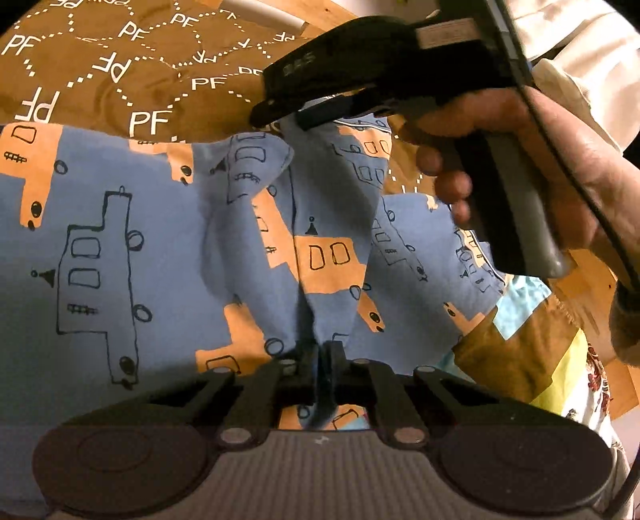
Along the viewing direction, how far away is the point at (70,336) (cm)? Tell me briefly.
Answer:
9.2 centimetres.
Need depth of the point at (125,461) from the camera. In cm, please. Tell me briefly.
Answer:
I'd say 4.4 centimetres.
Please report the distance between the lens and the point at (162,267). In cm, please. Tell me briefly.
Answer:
It's roughly 13.5 centimetres from the lens.
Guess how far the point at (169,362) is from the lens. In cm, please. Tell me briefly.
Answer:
About 11.9 centimetres from the camera.
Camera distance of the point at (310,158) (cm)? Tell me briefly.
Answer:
21.4 centimetres or so.
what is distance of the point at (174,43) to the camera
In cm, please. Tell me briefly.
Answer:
I'd say 22.2 centimetres.
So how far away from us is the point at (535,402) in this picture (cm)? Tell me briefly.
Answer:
Looks like 21.8 centimetres.
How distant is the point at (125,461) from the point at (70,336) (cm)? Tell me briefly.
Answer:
Estimated: 8.4 centimetres.
